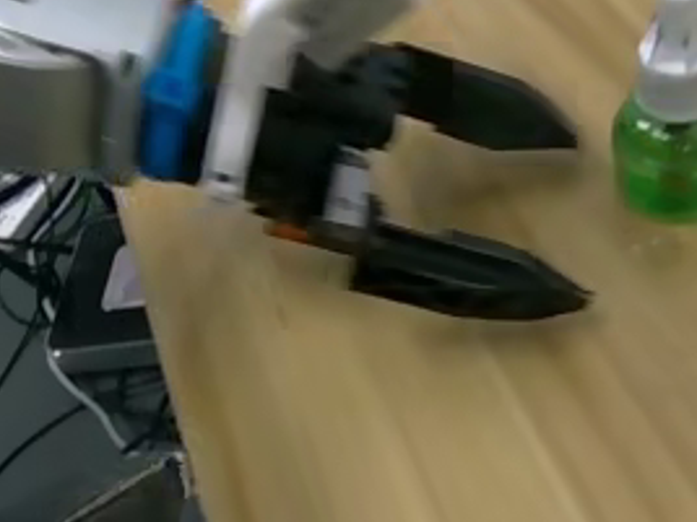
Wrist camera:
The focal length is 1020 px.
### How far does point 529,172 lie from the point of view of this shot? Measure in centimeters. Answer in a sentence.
Its depth is about 36.3 centimetres.

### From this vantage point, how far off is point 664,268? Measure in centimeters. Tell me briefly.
Roughly 31.7 centimetres.

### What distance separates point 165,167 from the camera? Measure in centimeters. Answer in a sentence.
It's roughly 31.4 centimetres from the lens.

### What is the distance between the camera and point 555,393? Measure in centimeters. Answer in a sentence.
Its depth is about 29.4 centimetres.

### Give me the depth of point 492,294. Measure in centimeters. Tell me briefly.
Depth: 30.8 centimetres.

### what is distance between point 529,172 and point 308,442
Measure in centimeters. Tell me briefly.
approx 12.9 centimetres

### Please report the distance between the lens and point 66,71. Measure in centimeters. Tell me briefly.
About 29.2 centimetres from the camera.

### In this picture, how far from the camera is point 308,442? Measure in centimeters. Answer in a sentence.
That's 30.4 centimetres.

